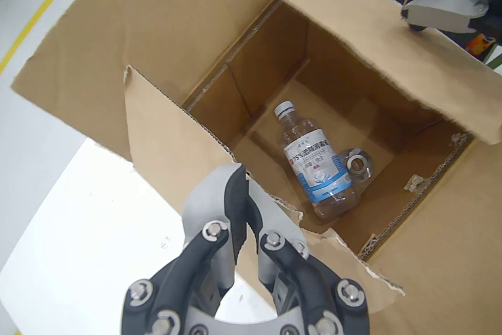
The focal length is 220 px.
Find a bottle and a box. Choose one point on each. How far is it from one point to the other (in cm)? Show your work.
Bottle: pixel (326, 181), depth: about 28.7 cm
Box: pixel (446, 262), depth: about 15.9 cm
Difference in the image plane: about 8.2 cm
Depth difference = 28.7 - 15.9 = 12.8 cm
Distance = sqrt(difference in the image plane^2 + depth difference^2) = sqrt(8.2^2 + 12.8^2) = 15.2 cm
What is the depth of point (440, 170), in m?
0.184
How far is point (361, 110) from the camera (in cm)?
34.6
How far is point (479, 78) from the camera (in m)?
0.159
